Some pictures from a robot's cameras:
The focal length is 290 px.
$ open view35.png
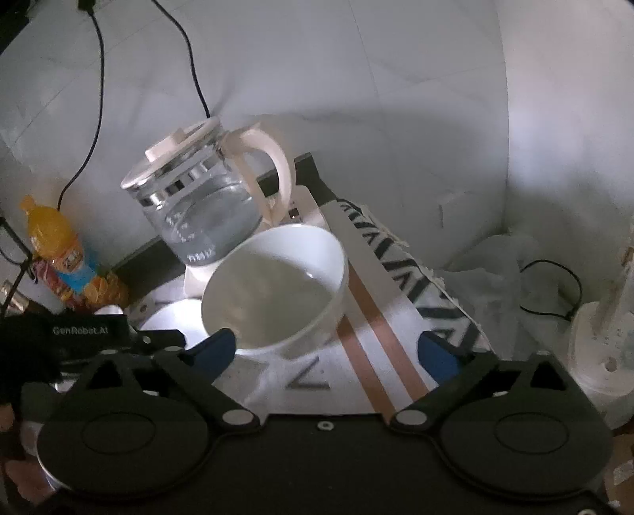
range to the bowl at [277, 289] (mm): 353
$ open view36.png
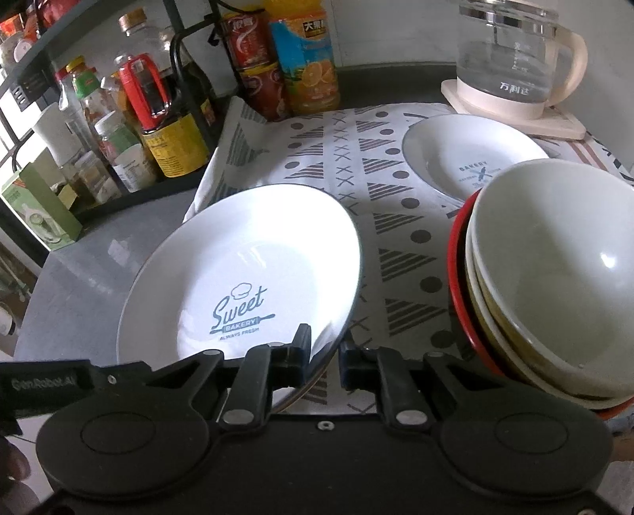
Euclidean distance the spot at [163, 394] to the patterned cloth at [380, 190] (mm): 284
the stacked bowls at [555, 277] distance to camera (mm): 176
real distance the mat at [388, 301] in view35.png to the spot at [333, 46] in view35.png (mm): 433
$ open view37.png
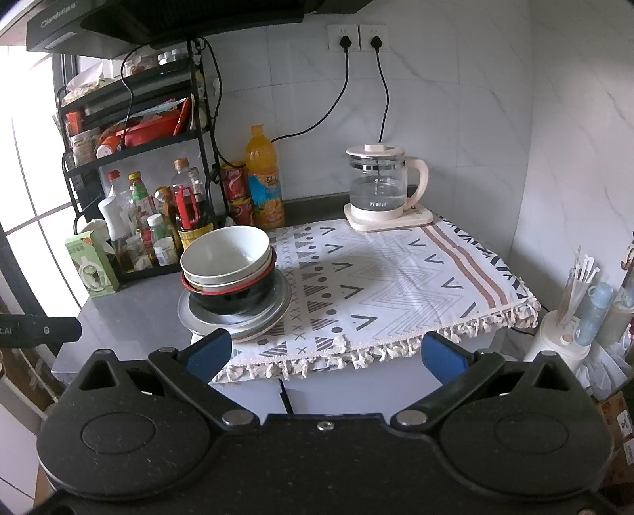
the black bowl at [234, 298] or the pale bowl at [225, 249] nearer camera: black bowl
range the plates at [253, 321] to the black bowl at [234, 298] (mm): 48
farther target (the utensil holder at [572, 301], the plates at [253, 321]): utensil holder
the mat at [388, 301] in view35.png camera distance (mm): 309
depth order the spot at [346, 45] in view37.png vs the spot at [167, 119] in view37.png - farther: spot at [346, 45] in view37.png
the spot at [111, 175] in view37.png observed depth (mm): 640
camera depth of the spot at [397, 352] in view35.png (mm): 264
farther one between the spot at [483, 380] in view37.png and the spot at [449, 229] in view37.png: spot at [449, 229] in view37.png
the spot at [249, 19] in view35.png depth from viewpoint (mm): 338
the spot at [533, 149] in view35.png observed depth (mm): 612
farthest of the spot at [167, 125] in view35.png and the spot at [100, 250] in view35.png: spot at [100, 250] in view35.png
